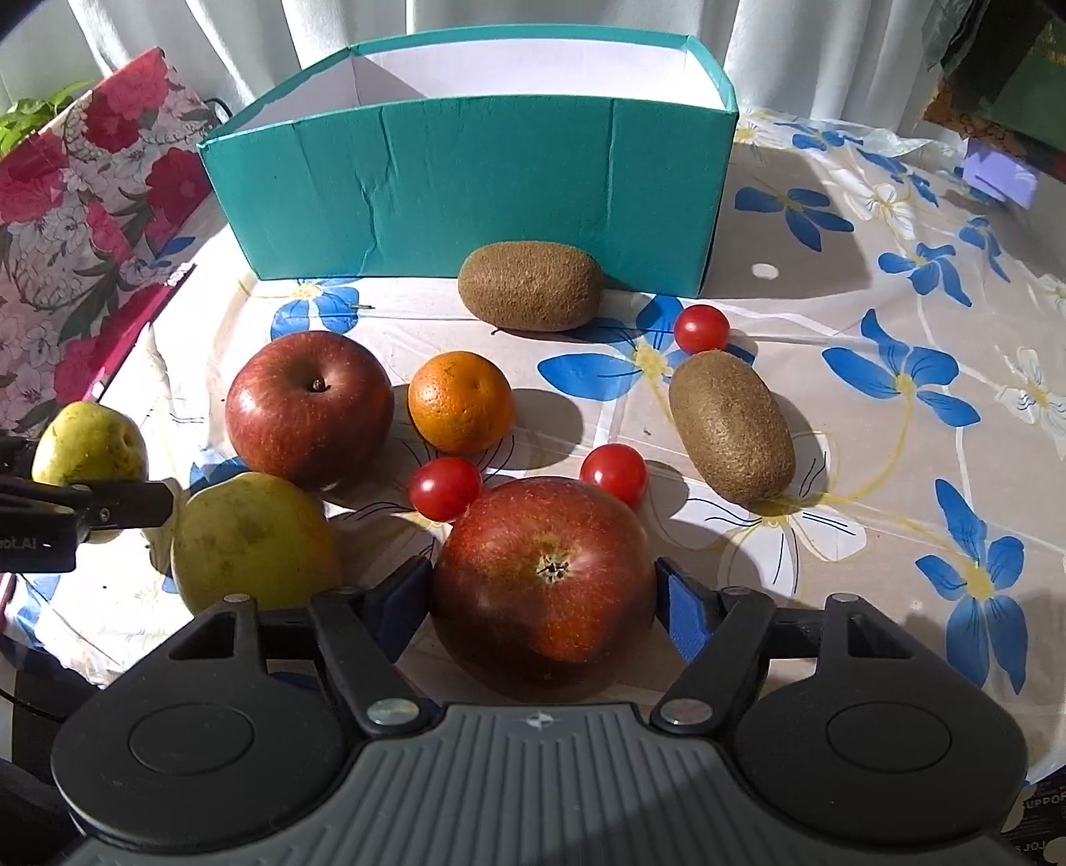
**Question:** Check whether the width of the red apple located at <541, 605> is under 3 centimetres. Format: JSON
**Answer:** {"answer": false}

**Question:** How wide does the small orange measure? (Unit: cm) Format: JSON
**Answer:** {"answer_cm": 4.0}

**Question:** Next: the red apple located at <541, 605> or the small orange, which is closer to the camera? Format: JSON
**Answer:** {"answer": "red apple"}

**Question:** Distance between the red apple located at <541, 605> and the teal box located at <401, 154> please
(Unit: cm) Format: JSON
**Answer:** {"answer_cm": 20.8}

